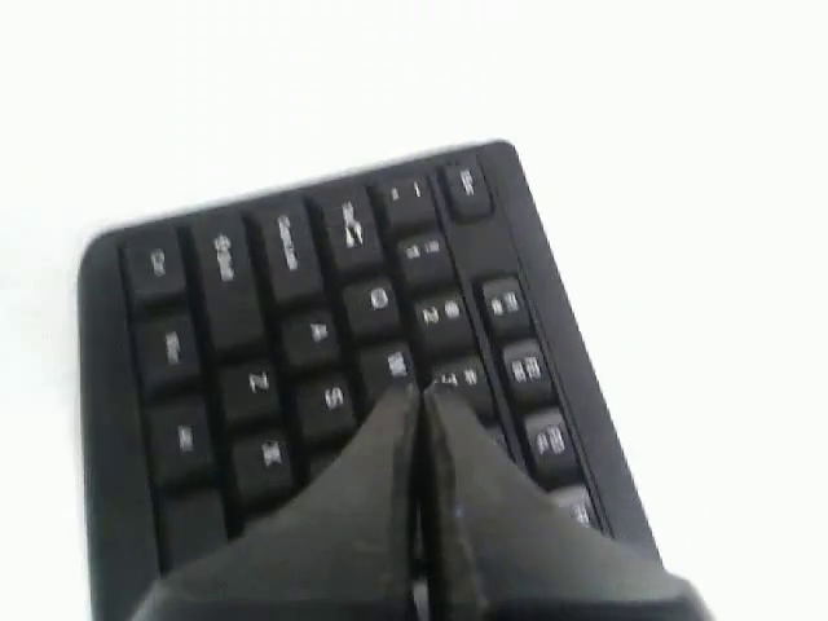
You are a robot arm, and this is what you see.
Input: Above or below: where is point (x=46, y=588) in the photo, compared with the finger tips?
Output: Point (x=46, y=588) appears below the finger tips in the photo.
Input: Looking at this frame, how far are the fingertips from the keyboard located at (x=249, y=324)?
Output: Around 78 millimeters, I'd say.
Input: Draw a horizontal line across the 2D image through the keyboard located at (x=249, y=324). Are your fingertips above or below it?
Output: The fingertips appear below the keyboard located at (x=249, y=324) in the 2D image.
